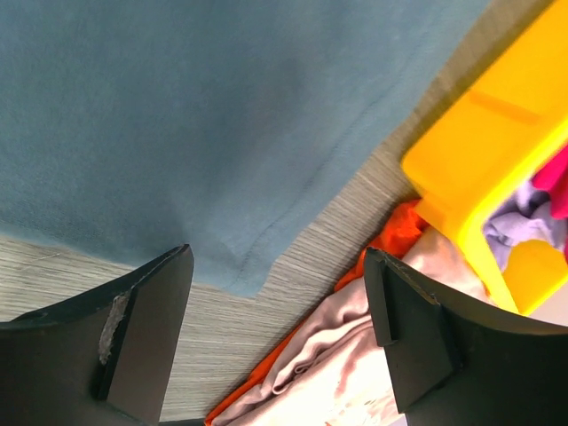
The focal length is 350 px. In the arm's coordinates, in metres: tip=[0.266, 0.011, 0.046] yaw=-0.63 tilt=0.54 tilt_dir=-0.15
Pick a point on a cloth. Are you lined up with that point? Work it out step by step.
Cloth: at (206, 124)
Going straight down, the gripper lands at: (249, 215)
Gap right in the picture ~ -0.016 m
Gap up in the picture ~ 0.050 m
Picture right, in the arm's axes = (cos(yaw), sin(yaw)) = (cos(-0.63), sin(-0.63)) = (0.808, -0.589)
Picture up, in the arm's axes = (-sin(yaw), cos(yaw)) = (0.589, 0.808)
Move = gap right * picture right + gap up * picture up = -0.016 * (0.808, -0.589) + 0.050 * (0.589, 0.808) = (0.017, 0.050) m
New position = tip + move = (0.266, 0.011) + (0.017, 0.050) = (0.283, 0.061) m
Length of the move = sqrt(0.017**2 + 0.050**2) = 0.053 m
Lined up (within 0.02 m)? 0.053 >= 0.02, so no
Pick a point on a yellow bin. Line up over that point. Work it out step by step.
Yellow bin: at (501, 130)
Going straight down, the gripper lands at: (249, 215)
Gap right in the picture ~ 0.112 m
Gap up in the picture ~ 0.040 m
Picture right, in the arm's axes = (cos(yaw), sin(yaw)) = (cos(-0.63), sin(-0.63)) = (0.808, -0.589)
Picture up, in the arm's axes = (-sin(yaw), cos(yaw)) = (0.589, 0.808)
Move = gap right * picture right + gap up * picture up = 0.112 * (0.808, -0.589) + 0.040 * (0.589, 0.808) = (0.114, -0.034) m
New position = tip + move = (0.266, 0.011) + (0.114, -0.034) = (0.380, -0.023) m
Length of the move = sqrt(0.114**2 + (-0.034)**2) = 0.119 m
Lined up before the move (within 0.02 m)? 0.119 >= 0.02, so no
